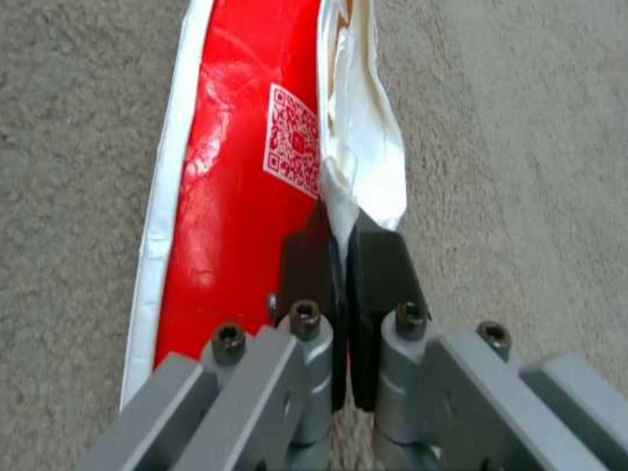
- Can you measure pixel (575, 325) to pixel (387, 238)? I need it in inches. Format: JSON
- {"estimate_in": 9.1}
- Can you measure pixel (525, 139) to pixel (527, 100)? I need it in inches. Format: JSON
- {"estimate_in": 1.2}
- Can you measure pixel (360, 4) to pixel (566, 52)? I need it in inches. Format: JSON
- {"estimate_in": 12.2}
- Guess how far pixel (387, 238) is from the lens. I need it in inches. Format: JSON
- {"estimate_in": 4.7}
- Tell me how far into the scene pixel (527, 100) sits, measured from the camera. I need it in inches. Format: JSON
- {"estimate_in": 12.0}
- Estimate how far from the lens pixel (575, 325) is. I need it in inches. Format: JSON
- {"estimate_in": 10.7}
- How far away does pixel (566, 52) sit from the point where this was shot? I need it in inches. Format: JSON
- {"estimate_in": 14.0}
